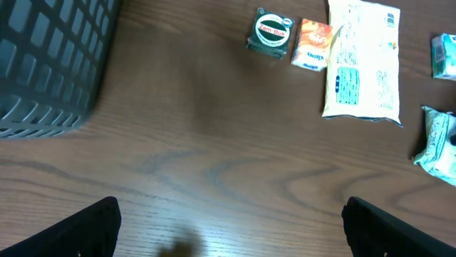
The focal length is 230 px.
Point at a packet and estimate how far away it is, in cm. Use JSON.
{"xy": [363, 65], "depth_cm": 36.3}
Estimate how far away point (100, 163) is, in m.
0.331
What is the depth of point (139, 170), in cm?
33.6
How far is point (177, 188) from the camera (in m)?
0.339
